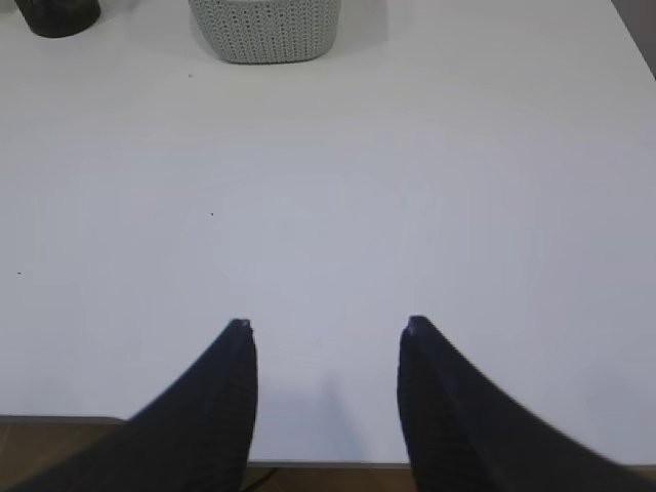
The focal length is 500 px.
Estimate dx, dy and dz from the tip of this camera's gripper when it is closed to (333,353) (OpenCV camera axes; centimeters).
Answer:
(0.3, 6.0, 21.7)

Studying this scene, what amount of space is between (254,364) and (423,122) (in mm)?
381

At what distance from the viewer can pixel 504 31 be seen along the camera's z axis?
1.749 ft

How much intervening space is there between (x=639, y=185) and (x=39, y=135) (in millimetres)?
522

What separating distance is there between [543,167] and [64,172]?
40.9 cm

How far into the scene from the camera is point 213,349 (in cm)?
10.1

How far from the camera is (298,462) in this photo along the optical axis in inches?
11.89

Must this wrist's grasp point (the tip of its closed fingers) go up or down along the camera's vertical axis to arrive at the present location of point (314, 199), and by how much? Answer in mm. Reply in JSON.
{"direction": "up", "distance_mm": 48}

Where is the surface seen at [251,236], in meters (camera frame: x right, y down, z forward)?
(-0.062, 0.008, 0.394)

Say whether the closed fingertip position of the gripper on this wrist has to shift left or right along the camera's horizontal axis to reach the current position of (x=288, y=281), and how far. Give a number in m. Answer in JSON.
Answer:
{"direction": "left", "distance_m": 0.030}

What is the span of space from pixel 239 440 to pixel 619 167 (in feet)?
1.39

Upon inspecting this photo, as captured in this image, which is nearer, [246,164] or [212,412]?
[212,412]

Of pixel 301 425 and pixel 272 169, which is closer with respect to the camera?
pixel 301 425

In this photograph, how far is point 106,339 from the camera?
0.35 m

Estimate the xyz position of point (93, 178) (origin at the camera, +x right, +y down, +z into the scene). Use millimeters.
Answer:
(-203, -41, 434)

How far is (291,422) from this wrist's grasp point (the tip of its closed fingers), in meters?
0.22

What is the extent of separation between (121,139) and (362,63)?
0.24 meters

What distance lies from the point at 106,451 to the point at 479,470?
0.05 metres

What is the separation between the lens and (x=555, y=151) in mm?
434

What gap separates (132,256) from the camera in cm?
38.7

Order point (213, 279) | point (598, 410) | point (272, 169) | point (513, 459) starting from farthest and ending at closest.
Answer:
point (272, 169), point (213, 279), point (598, 410), point (513, 459)

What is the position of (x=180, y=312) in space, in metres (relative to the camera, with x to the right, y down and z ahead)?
(-0.106, 0.061, 0.359)

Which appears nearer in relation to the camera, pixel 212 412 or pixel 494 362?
pixel 212 412

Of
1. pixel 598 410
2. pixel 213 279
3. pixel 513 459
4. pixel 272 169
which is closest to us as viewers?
pixel 513 459

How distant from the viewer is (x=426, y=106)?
0.47 meters

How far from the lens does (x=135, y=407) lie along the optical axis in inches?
12.70

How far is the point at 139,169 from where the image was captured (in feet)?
1.44
